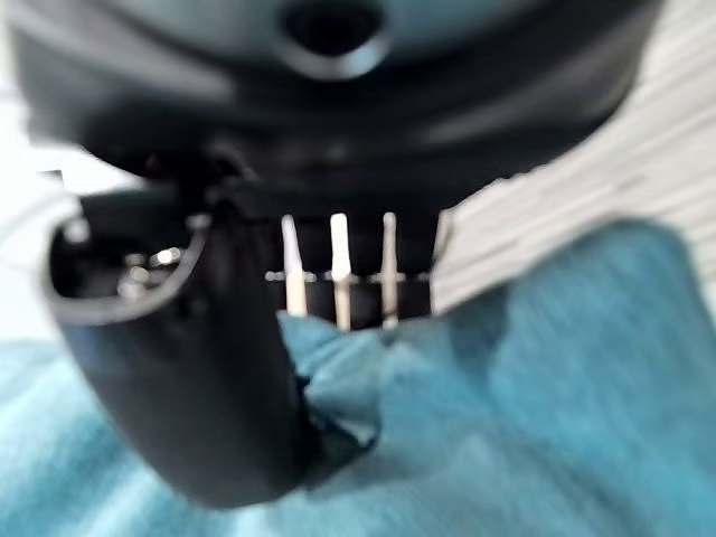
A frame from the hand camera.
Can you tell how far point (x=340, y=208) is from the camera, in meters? ~0.077 m
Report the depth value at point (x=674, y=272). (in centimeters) ~5.9 cm
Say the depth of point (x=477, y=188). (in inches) ~2.7 in
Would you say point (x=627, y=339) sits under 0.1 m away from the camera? Yes
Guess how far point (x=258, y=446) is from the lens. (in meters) ~0.083 m
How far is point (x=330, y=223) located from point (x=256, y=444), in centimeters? ~6.9 cm
